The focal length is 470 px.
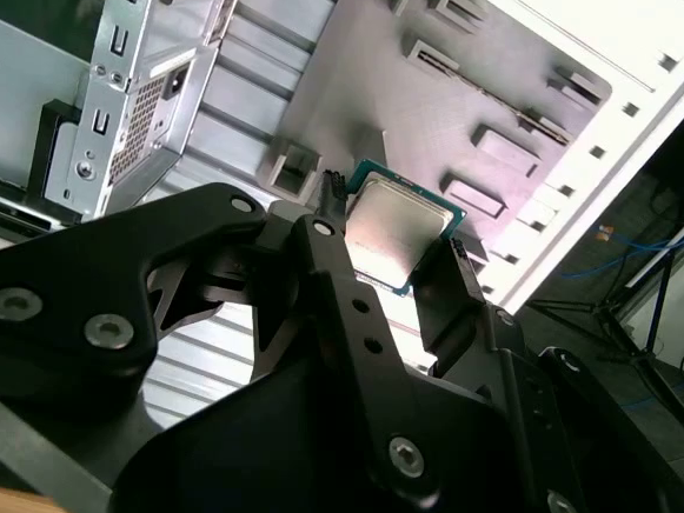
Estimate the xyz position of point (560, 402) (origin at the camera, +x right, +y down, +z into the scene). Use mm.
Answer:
(52, 35, 109)

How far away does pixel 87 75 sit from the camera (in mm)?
213

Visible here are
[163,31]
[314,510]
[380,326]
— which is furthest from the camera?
[163,31]

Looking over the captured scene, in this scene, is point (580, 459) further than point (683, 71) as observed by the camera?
No

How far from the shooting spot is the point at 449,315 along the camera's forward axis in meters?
0.13

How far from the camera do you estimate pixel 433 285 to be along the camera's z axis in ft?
0.49

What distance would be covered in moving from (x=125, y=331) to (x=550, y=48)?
36.9cm

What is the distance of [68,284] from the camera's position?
2.81 inches

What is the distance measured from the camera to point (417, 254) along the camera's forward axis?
0.15 metres

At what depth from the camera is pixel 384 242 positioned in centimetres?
15.3

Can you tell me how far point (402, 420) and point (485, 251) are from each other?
35.9 centimetres

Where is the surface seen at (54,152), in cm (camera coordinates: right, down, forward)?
(-13.5, -4.9, 22.1)

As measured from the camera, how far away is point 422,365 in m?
0.51

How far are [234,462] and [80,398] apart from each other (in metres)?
0.02

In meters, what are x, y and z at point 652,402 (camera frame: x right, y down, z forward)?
(1.192, 0.562, 1.734)

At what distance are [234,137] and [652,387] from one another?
1.20 meters

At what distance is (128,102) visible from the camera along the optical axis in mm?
208

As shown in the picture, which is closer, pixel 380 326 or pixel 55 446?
pixel 55 446

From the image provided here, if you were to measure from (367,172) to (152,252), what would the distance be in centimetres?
8.4

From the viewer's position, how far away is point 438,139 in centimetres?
37.7

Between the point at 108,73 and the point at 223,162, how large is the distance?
200 millimetres

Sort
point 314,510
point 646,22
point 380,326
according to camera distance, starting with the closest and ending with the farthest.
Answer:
point 314,510, point 380,326, point 646,22
